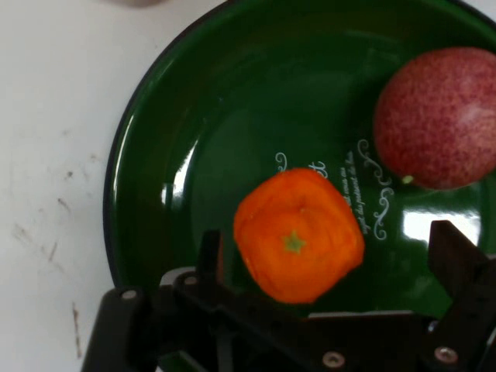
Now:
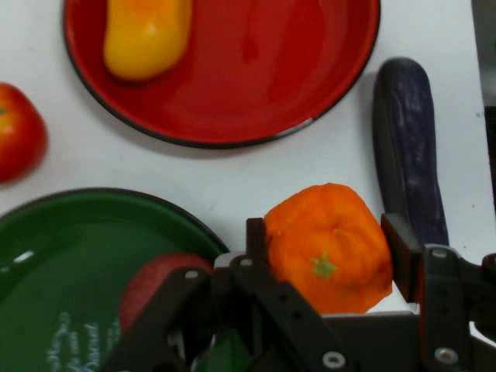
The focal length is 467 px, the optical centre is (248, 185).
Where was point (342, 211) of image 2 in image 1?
moved
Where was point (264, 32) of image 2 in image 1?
out of view
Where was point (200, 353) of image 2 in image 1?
on the gripper
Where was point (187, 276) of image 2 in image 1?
on the gripper
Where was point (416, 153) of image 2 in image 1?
out of view
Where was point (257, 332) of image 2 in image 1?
on the gripper
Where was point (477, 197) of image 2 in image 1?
out of view
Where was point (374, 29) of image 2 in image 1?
out of view
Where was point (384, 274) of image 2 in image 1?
moved
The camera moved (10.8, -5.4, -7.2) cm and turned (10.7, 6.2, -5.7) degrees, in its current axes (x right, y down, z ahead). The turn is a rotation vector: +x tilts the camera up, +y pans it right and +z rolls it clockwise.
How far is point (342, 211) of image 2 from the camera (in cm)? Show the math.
In image 1: it moved, so can't triangulate
Depth by eye ≈ 18.4 cm
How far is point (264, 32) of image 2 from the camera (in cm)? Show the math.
In image 1: out of view, so can't triangulate
Depth by eye ≈ 37.7 cm
